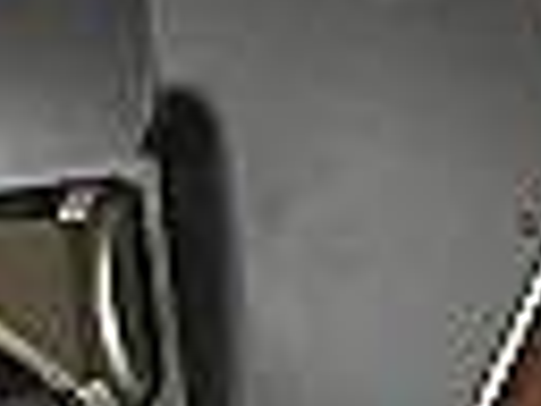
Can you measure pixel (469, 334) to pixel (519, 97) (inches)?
4.6
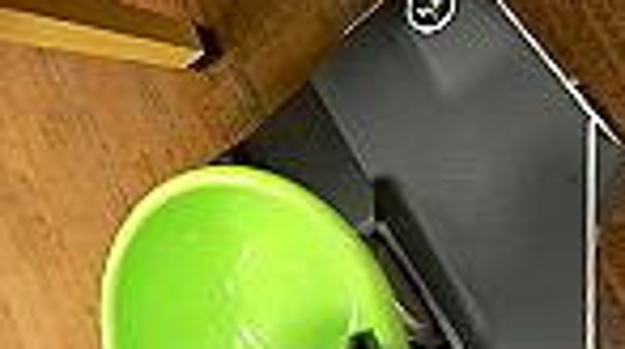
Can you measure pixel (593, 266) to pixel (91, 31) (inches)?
30.7
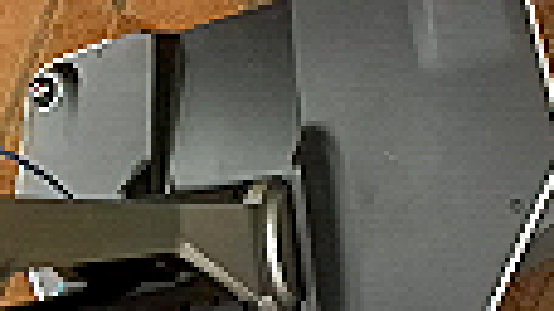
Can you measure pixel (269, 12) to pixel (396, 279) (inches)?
12.8
